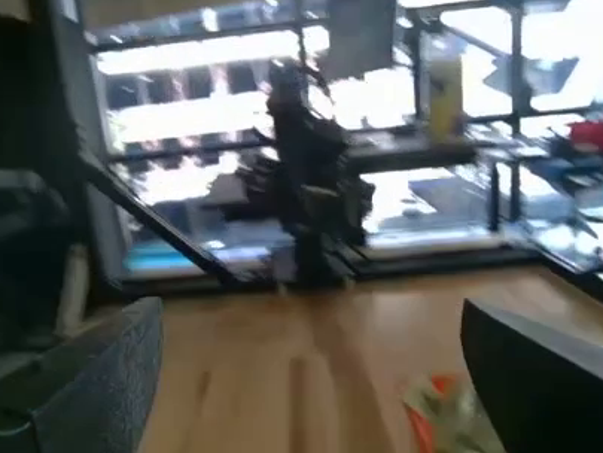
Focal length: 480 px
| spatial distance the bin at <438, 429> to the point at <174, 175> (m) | 2.74 |
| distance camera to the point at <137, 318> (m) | 0.09 |
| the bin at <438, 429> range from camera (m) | 0.36 |
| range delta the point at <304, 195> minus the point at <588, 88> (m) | -2.27 |
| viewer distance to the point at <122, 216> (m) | 0.82 |
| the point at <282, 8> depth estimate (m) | 2.63 |
